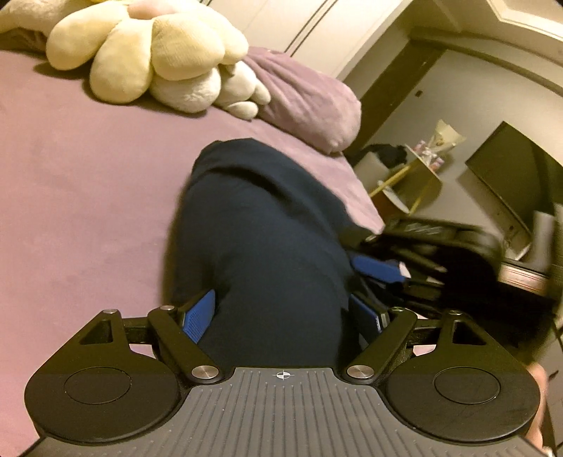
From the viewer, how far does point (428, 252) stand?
0.507ft

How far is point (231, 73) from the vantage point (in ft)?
1.89

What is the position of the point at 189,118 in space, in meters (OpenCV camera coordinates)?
(-0.202, -0.245, 0.501)

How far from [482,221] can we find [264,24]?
7.210ft

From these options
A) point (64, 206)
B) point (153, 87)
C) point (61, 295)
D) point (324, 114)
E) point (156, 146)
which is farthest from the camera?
point (324, 114)

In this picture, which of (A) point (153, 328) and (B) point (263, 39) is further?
(B) point (263, 39)

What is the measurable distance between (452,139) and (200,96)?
203.8cm

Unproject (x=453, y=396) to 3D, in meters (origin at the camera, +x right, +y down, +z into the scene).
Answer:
(0.041, 0.039, 0.044)

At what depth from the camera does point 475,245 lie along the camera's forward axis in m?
0.12

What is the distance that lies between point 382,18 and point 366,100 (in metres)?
1.90

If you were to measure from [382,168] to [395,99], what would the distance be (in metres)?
1.41

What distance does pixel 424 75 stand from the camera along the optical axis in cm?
246.9

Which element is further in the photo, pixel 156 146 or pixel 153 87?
pixel 153 87

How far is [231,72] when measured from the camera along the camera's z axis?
57.6 centimetres

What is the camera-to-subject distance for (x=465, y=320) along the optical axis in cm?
7.9

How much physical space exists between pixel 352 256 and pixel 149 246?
0.20 meters

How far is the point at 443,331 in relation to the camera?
0.07 m

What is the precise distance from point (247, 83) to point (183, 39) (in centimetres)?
26.3

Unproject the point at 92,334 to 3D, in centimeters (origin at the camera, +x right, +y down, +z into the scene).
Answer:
(-7.0, 3.7, 7.2)

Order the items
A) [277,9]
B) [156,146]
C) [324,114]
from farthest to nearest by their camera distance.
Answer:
[277,9] → [324,114] → [156,146]

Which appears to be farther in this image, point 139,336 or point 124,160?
point 124,160

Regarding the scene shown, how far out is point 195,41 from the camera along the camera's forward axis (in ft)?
1.28

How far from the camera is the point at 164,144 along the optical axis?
38.9 centimetres
